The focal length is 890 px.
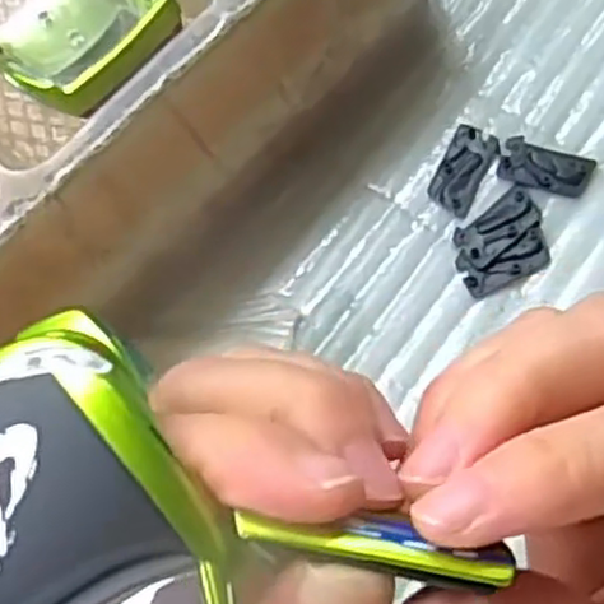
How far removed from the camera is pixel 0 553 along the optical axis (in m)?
0.127

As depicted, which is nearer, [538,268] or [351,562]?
[351,562]

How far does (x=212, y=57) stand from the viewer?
0.253 metres

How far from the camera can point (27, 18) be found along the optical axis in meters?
0.305

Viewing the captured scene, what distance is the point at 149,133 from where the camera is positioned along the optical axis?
10.10 inches

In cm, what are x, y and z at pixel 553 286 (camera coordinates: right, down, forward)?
(9.0, -0.6, 30.9)

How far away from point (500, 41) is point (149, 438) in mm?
259

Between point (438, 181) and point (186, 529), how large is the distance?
225 mm

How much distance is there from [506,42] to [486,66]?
13 millimetres

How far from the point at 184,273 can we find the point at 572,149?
5.96 inches

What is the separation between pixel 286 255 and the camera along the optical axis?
33.5cm

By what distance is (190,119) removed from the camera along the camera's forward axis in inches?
10.33

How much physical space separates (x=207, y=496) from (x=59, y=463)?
0.065ft

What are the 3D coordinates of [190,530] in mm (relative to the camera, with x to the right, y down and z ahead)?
(-14, 30, 125)

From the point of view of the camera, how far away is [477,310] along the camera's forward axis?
0.313 m

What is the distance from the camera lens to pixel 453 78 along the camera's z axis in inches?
13.25

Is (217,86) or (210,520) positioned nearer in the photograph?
(210,520)

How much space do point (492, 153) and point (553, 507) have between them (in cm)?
22.4

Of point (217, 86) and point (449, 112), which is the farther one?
point (449, 112)

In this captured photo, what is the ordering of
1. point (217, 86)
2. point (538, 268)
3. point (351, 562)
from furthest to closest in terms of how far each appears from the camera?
1. point (538, 268)
2. point (217, 86)
3. point (351, 562)

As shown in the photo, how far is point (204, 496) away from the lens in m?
0.128

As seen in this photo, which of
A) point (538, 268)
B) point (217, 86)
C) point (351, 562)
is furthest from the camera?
point (538, 268)

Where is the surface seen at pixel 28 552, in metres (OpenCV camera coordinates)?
(-0.035, 0.032, 0.126)
